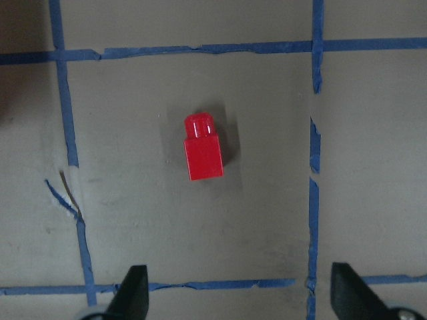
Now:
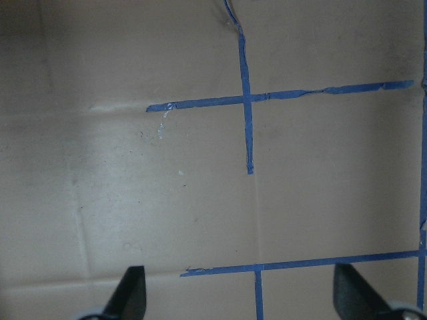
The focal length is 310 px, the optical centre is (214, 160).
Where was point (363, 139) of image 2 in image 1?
out of view
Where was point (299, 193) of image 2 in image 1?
out of view
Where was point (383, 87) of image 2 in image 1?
[258, 284]
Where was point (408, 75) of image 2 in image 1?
[288, 272]
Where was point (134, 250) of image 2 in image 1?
out of view
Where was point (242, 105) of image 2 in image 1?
[85, 295]
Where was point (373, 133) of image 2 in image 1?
out of view
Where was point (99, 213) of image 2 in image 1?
out of view
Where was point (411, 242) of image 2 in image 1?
out of view
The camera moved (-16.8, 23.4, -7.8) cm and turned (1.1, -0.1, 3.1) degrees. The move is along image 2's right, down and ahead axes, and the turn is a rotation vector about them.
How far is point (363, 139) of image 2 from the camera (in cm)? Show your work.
In image 1: out of view, so can't triangulate
Depth: about 41.9 cm
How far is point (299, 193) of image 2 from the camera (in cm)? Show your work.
In image 1: out of view, so can't triangulate
Depth: about 43.2 cm
